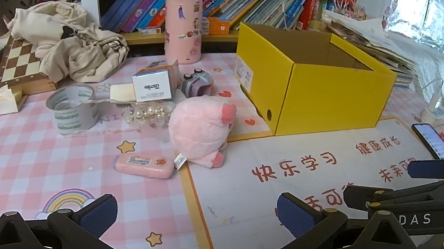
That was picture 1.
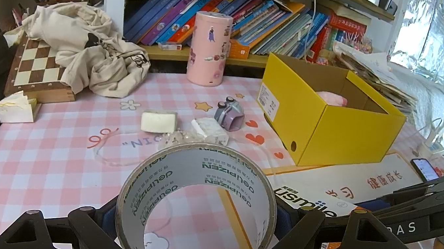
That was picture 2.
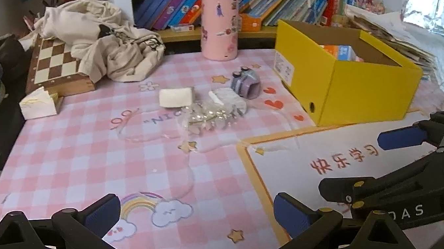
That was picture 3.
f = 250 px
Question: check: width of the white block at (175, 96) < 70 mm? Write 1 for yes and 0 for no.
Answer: 1

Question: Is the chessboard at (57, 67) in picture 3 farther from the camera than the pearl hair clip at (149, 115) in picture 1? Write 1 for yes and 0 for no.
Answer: 1

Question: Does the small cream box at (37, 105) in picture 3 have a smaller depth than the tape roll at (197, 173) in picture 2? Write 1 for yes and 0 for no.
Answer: 0

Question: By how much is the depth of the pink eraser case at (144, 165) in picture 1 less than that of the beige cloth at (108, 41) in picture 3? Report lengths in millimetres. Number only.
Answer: 166

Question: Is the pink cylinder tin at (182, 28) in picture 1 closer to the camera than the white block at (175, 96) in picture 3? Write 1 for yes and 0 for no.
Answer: 0

